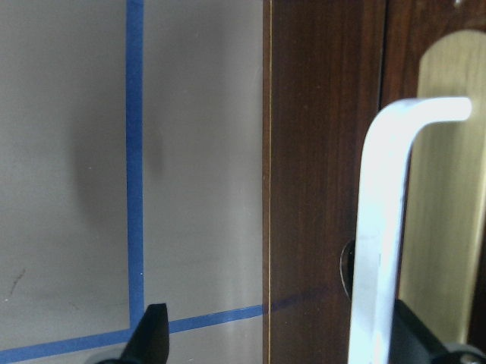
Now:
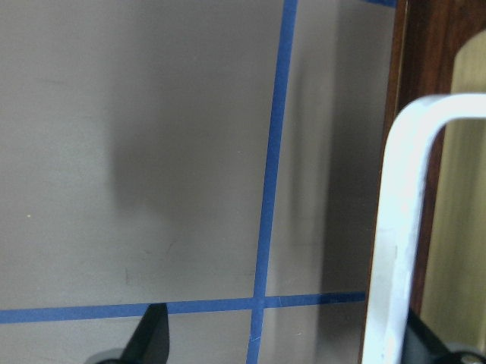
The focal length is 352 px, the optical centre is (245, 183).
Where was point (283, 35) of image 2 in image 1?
[130, 31]
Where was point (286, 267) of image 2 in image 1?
[166, 290]
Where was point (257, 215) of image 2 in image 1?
[123, 238]
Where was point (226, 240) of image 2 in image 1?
[87, 269]
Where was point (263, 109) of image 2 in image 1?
[114, 117]
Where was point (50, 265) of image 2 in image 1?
out of view
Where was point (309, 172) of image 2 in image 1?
[181, 184]
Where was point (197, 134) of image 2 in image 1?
[32, 151]
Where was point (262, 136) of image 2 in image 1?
[117, 148]
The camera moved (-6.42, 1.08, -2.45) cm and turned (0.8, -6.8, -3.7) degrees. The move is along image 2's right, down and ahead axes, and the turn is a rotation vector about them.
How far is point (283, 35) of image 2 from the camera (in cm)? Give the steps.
Match in image 1: (130, 31)
Lens distortion: small
With the camera's turn undone = (130, 31) rotated by (-0.8, 6.8, 3.7) degrees = (185, 36)
Disparity in x = 185 − 283 = -98 px
Pixels from centre = 185 − 245 = -60 px
Depth = (focal length × move right − pixels from centre × move ahead) ÷ disparity = (352 × (-6.42) − (-60) × (-2.45)) ÷ (-98) = (-2259.84 − 147) ÷ (-98) = -2406.84 ÷ (-98) = 24.6 cm
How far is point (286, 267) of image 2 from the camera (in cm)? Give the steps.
Match in image 1: (166, 290)
Lens distortion: small
With the camera's turn undone = (166, 290) rotated by (-0.8, 6.8, 3.7) degrees = (202, 289)
Disparity in x = 202 − 286 = -84 px
Pixels from centre = 202 − 245 = -43 px
Depth = (focal length × move right − pixels from centre × move ahead) ÷ disparity = (352 × (-6.42) − (-43) × (-2.45)) ÷ (-84) = (-2259.84 − 105.35) ÷ (-84) = -2365.19 ÷ (-84) = 28.2 cm
